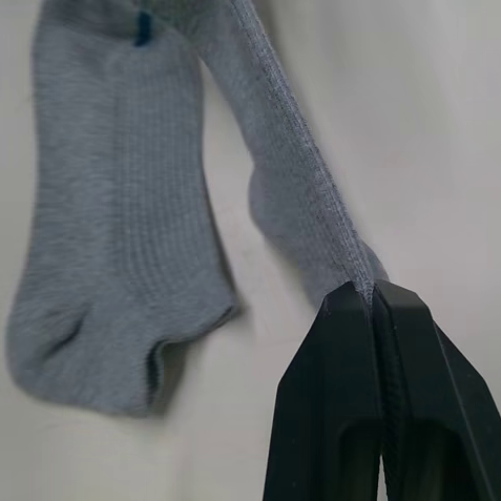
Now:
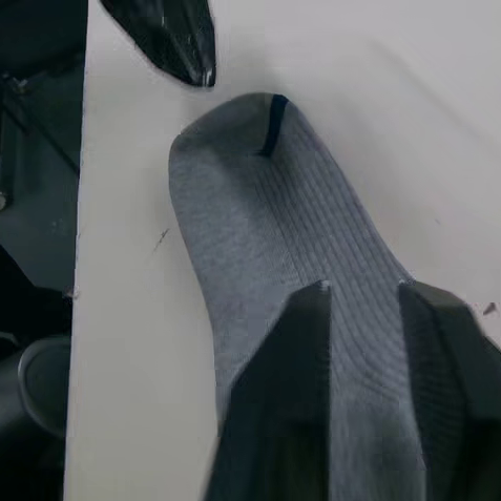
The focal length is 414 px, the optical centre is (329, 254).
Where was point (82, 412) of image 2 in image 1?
out of view
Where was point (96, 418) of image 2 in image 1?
out of view
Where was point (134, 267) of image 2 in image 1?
[12, 117]
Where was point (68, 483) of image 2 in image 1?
out of view
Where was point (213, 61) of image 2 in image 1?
out of view
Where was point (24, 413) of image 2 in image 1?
out of view
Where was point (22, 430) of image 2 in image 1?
out of view
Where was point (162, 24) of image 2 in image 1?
out of view
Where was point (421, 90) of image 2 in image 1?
out of view
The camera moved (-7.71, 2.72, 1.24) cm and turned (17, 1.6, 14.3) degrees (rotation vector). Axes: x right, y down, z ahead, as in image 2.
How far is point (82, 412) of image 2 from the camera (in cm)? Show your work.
Match in image 1: out of view, so can't triangulate
Estimated depth ≈ 15.4 cm
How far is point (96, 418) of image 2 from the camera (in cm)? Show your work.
Match in image 1: out of view, so can't triangulate
Estimated depth ≈ 15.2 cm
